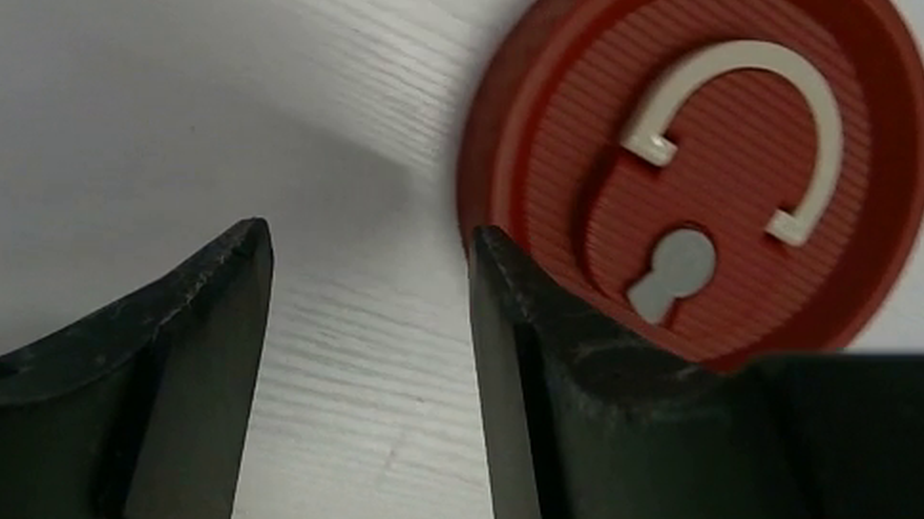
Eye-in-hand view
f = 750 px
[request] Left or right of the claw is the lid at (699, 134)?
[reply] That's right.
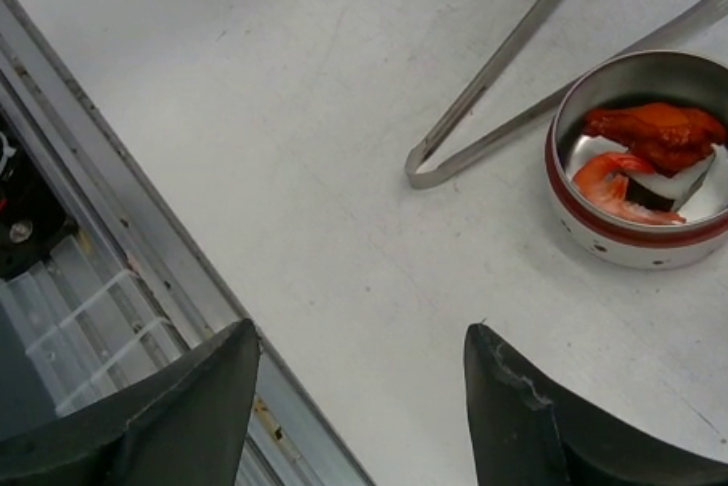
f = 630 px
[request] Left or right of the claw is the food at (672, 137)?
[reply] That's right.
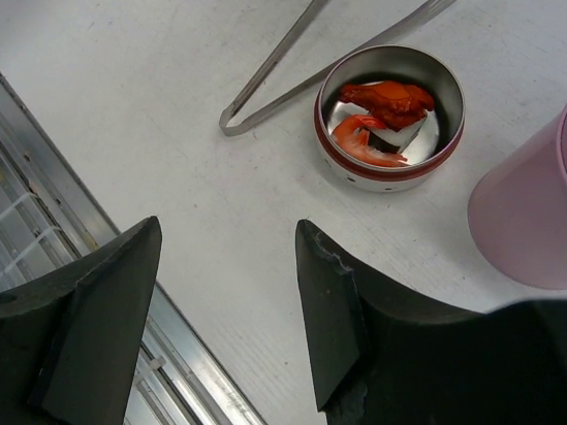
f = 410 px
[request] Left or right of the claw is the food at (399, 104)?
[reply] That's right.
